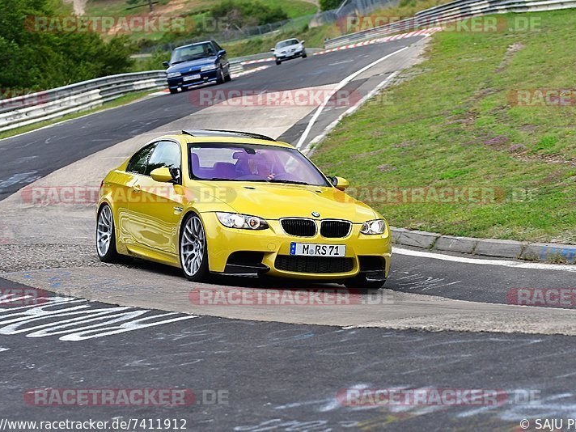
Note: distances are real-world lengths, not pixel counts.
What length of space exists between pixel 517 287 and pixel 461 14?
133 feet

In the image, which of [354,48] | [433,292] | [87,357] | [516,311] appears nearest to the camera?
[87,357]

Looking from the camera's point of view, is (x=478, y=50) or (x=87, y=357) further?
(x=478, y=50)

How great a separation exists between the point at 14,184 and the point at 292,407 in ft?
49.7

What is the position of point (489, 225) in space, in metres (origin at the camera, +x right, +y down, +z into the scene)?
(2.48, 0.11, 12.41)

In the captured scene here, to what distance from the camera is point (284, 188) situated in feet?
33.5

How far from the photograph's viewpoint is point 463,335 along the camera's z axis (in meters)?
6.26

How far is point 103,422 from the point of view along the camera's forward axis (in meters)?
4.87

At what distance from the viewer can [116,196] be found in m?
11.4

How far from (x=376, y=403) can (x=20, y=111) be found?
92.8 feet

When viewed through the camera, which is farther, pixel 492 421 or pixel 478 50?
pixel 478 50

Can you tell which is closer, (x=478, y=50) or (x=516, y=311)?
(x=516, y=311)

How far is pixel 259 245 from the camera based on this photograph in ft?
30.2

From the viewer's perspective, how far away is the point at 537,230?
38.8ft

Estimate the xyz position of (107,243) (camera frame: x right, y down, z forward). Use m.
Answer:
(-2.05, 0.32, 11.42)

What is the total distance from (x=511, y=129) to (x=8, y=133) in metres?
17.2

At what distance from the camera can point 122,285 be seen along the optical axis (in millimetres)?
9289

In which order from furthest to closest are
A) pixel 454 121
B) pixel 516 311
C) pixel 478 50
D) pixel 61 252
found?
pixel 478 50
pixel 454 121
pixel 61 252
pixel 516 311

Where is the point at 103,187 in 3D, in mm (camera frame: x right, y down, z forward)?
(-2220, -345, 12081)

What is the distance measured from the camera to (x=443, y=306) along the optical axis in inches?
323

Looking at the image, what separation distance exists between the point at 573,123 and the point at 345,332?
1198 cm

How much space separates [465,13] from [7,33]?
21651 mm

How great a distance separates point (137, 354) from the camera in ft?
20.6
